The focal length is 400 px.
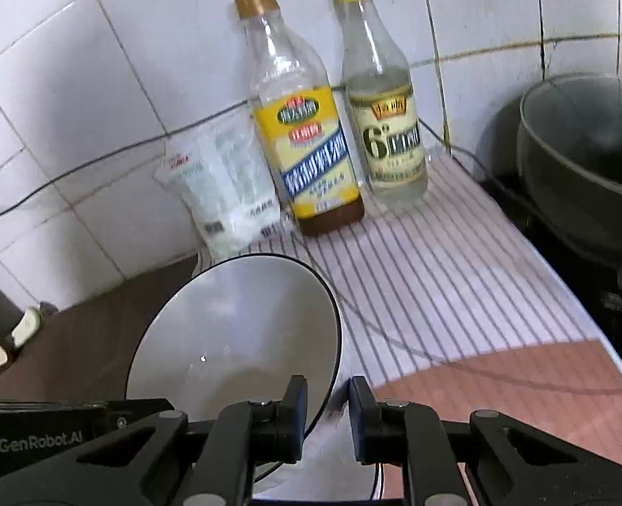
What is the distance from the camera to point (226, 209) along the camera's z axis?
1.214ft

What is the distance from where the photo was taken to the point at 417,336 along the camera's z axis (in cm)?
28.2

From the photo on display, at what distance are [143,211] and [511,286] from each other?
13.76 inches

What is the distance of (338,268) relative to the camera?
0.352m

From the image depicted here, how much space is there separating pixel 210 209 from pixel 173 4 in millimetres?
189

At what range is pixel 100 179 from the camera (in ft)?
1.181

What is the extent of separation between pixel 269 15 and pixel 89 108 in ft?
0.584

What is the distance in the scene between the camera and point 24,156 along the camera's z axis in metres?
0.319

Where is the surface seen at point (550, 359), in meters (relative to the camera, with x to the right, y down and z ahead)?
(0.162, 0.069, 0.234)

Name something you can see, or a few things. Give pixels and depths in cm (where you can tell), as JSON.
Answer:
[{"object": "cable", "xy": [481, 165]}, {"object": "striped cloth", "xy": [441, 287], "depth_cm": 30.6}]

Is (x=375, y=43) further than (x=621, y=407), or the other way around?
(x=375, y=43)

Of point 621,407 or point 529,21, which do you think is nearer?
point 621,407

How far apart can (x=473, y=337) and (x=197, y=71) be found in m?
0.308

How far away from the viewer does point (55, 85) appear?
288mm

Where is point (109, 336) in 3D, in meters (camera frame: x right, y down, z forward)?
(-0.207, 0.081, 0.377)

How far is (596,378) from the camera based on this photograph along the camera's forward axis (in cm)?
21.2

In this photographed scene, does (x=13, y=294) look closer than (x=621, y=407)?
No

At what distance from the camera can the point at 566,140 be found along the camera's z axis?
320 millimetres
